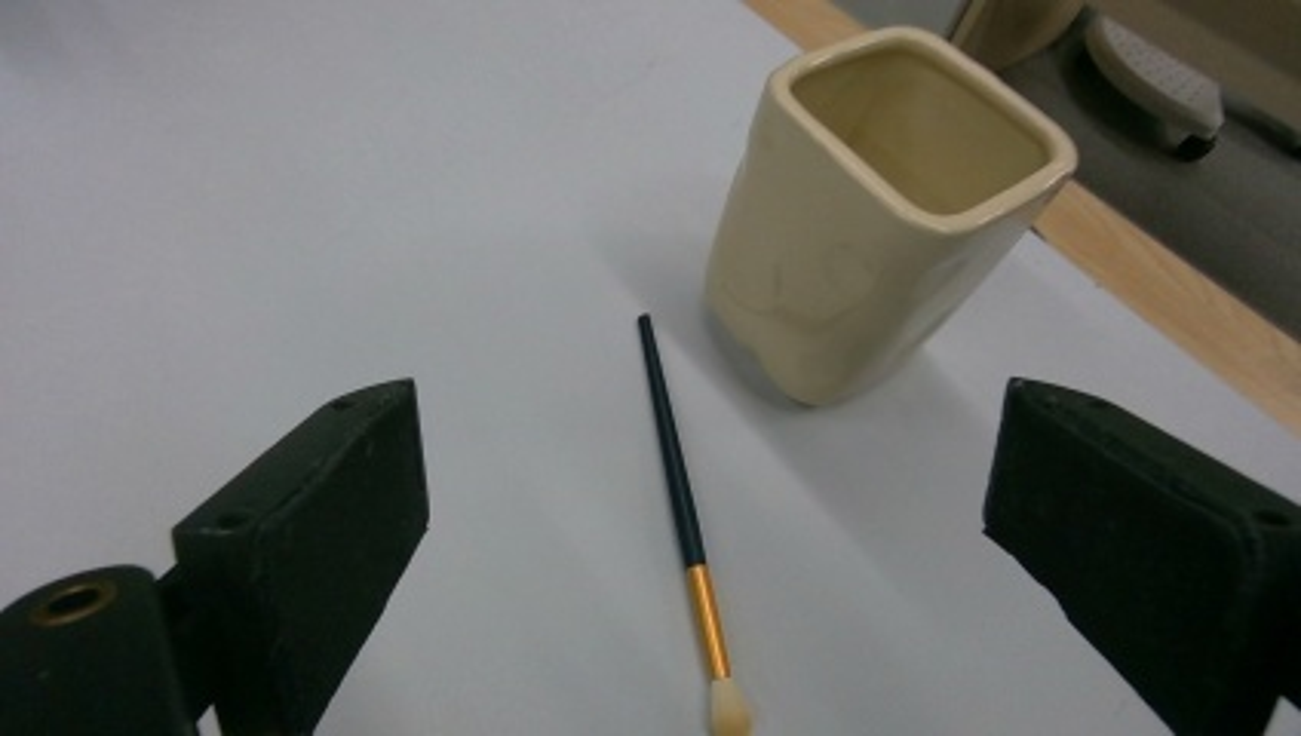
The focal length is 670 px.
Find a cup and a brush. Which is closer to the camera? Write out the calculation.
Cup: at (906, 164), depth ≈ 25.6 cm
Brush: at (725, 706), depth ≈ 19.8 cm
Comparison: 19.8 < 25.6
Answer: brush
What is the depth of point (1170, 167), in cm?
149.0
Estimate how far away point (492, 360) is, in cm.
25.8
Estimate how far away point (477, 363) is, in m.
0.256
